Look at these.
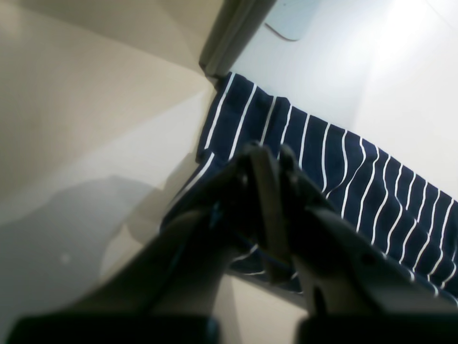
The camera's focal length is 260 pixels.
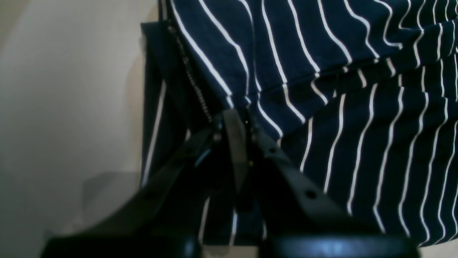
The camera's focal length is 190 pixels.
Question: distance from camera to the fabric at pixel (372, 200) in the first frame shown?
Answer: 29.1 cm

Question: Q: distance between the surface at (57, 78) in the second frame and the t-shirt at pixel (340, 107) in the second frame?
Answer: 23.1 cm

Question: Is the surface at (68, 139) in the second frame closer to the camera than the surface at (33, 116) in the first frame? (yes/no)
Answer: Yes

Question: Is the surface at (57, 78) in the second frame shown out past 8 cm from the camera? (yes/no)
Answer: Yes

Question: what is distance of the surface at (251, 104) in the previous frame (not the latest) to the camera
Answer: 26.8 cm

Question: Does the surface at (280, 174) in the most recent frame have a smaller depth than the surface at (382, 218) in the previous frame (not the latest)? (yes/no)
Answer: Yes

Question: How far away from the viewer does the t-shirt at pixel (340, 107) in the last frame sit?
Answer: 16.8 cm

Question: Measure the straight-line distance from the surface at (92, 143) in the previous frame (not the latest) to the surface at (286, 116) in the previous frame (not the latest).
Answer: 18.3 cm

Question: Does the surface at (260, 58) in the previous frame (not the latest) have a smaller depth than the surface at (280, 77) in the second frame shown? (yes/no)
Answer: No

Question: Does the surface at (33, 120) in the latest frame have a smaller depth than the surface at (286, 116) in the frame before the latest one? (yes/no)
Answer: Yes

